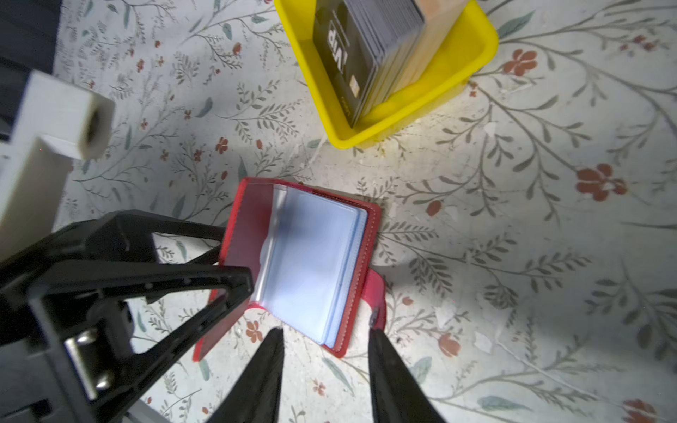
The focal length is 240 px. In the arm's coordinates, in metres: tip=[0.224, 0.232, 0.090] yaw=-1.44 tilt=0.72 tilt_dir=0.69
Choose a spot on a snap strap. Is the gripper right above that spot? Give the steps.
Snap strap: pixel (377, 300)
Spot straight below the gripper: (374, 302)
Gap right in the picture ≈ 0.002 m
Gap up in the picture ≈ 0.002 m
Picture right, in the arm's axes = (cos(yaw), sin(yaw)) = (cos(-1.44), sin(-1.44)) = (0.130, -0.991)
Picture up, in the arm's axes = (-sin(yaw), cos(yaw)) = (0.991, 0.130)
Move = gap right × picture right + gap up × picture up = 0.002 × (0.130, -0.991) + 0.002 × (0.991, 0.130) = (0.002, -0.002) m
Target = tip + move = (0.224, 0.232) + (0.002, -0.002) = (0.226, 0.230) m
Length of the move = √(0.002² + (-0.002)²) = 0.003 m
Lined up (within 0.02 m)? 0.003 < 0.02, so yes
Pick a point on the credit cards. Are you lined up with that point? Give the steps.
Credit cards: pixel (366, 48)
Spot straight below the gripper: (374, 302)
Gap right in the picture ≈ 0.010 m (as if seen from straight overhead; perspective puts the point's pixel left of the landing spot)
Gap up in the picture ≈ 0.137 m
Picture right, in the arm's axes = (cos(yaw), sin(yaw)) = (cos(-1.44), sin(-1.44)) = (0.130, -0.991)
Picture up, in the arm's axes = (-sin(yaw), cos(yaw)) = (0.991, 0.130)
Move = gap right × picture right + gap up × picture up = 0.010 × (0.130, -0.991) + 0.137 × (0.991, 0.130) = (0.137, 0.008) m
Target = tip + move = (0.224, 0.232) + (0.137, 0.008) = (0.361, 0.240) m
Length of the move = √(0.137² + 0.008²) = 0.137 m
Lined up (within 0.02 m)? 0.137 ≥ 0.02, so no
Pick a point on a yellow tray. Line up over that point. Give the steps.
Yellow tray: pixel (420, 106)
Spot straight below the gripper: (374, 302)
Gap right in the picture ≈ 0.036 m
Gap up in the picture ≈ 0.105 m
Picture right, in the arm's axes = (cos(yaw), sin(yaw)) = (cos(-1.44), sin(-1.44)) = (0.130, -0.991)
Picture up, in the arm's axes = (-sin(yaw), cos(yaw)) = (0.991, 0.130)
Move = gap right × picture right + gap up × picture up = 0.036 × (0.130, -0.991) + 0.105 × (0.991, 0.130) = (0.109, -0.022) m
Target = tip + move = (0.224, 0.232) + (0.109, -0.022) = (0.333, 0.210) m
Length of the move = √(0.109² + (-0.022)²) = 0.111 m
Lined up before moving (within 0.02 m)? 0.111 ≥ 0.02, so no
